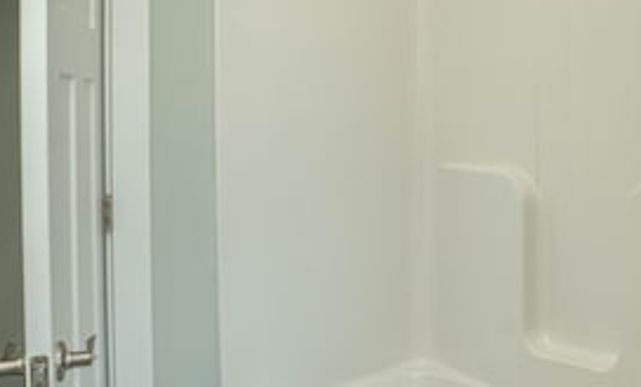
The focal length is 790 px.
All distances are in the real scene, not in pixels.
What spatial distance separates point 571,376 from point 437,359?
60 cm

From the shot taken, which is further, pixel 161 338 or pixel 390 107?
pixel 390 107

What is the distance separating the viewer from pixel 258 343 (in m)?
2.37

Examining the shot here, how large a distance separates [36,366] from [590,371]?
144 centimetres

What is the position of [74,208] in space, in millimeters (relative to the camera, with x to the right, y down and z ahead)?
(-452, 34, 1623)

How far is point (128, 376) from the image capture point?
215 cm

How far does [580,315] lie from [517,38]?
2.77 ft

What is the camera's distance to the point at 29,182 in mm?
1325

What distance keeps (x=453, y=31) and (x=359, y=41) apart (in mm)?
308

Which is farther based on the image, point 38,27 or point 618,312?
point 618,312

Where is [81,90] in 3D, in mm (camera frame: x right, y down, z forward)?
(-471, -203, 1765)

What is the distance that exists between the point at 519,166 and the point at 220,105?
88 cm

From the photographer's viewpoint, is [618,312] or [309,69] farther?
[309,69]

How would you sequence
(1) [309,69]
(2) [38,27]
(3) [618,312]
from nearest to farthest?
1. (2) [38,27]
2. (3) [618,312]
3. (1) [309,69]

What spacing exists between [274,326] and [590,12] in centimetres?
128

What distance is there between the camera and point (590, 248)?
7.06 feet

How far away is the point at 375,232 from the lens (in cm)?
263

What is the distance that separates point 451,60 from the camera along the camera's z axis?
8.49 ft

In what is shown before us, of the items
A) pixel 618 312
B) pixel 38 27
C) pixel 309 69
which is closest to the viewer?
pixel 38 27

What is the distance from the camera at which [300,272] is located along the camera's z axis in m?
2.46

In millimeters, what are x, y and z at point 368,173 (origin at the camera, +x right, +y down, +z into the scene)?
(164, -63, 2598)

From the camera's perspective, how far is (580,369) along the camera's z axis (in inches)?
83.6

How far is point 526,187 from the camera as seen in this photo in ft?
7.62
